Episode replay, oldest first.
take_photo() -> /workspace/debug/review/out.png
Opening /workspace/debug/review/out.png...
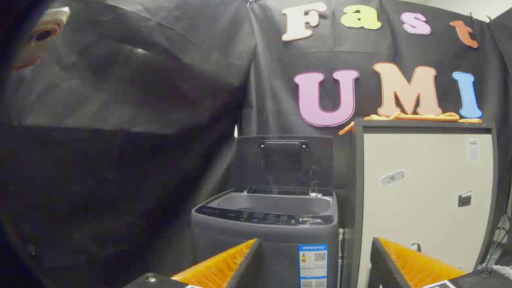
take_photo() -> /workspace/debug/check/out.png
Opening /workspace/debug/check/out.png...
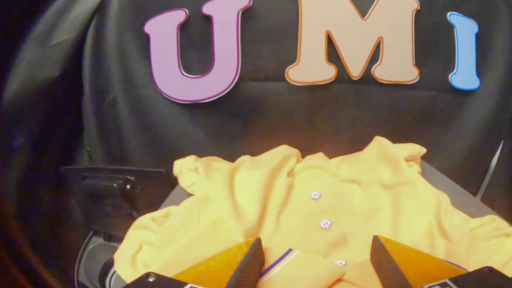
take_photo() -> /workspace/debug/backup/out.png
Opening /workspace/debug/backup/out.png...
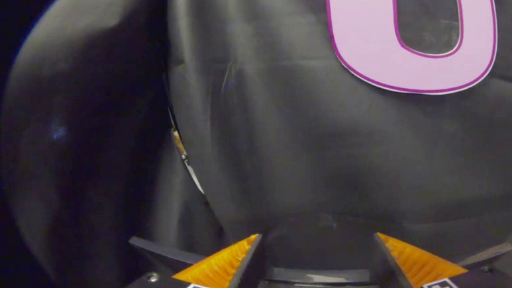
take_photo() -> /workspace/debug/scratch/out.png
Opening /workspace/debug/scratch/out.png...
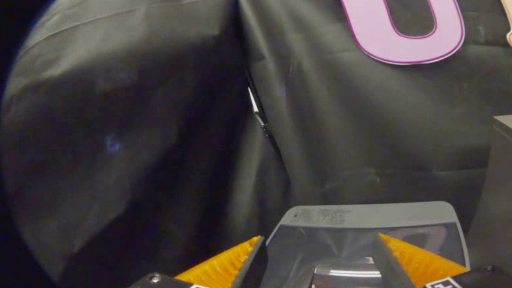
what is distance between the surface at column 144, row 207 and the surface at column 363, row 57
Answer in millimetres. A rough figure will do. About 416 mm.
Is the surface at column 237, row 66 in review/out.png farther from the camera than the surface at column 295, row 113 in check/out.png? Yep.
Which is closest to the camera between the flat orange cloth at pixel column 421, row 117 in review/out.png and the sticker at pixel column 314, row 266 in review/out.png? The flat orange cloth.
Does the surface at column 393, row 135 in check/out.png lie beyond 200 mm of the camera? Yep.
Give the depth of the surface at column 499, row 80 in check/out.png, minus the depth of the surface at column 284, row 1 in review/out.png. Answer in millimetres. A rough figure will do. -750 mm.
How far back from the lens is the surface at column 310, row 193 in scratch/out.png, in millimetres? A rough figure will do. About 375 mm.
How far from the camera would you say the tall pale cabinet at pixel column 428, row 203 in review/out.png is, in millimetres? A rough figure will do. About 340 mm.
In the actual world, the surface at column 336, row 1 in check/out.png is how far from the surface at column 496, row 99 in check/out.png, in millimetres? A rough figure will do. About 661 mm.
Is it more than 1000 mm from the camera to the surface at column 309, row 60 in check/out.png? Nope.
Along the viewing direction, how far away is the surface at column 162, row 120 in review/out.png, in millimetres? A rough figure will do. About 627 mm.
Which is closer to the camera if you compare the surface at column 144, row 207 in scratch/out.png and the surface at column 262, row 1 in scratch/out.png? The surface at column 262, row 1 in scratch/out.png.
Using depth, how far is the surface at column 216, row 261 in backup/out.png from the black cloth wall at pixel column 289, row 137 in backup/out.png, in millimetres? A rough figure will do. About 279 mm.
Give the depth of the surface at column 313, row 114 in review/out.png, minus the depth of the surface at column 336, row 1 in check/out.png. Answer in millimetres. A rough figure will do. 637 mm.
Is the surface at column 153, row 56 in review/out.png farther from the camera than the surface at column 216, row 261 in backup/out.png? Yep.
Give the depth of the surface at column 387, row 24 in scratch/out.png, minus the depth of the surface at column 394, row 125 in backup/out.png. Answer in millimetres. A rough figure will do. -90 mm.
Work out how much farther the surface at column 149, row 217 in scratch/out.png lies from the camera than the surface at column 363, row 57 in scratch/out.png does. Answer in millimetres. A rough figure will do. About 81 mm.
